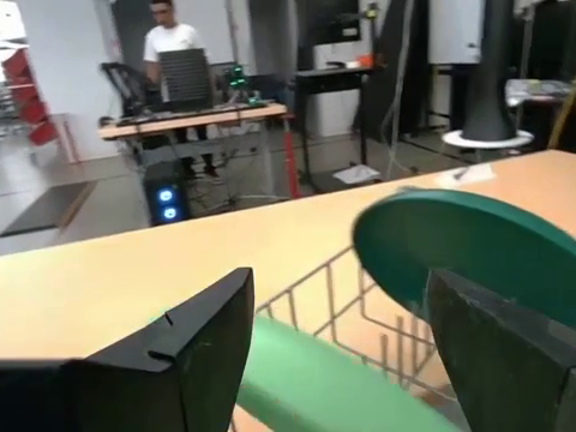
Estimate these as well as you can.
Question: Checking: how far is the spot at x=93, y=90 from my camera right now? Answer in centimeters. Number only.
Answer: 505.0

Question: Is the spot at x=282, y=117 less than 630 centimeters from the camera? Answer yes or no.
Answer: yes

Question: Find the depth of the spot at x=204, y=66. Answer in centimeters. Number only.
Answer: 269.7

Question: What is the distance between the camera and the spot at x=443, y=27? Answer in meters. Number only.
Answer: 3.837

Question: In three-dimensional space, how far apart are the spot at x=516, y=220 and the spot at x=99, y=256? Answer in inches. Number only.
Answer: 34.0

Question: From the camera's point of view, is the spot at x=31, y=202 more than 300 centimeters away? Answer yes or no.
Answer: yes

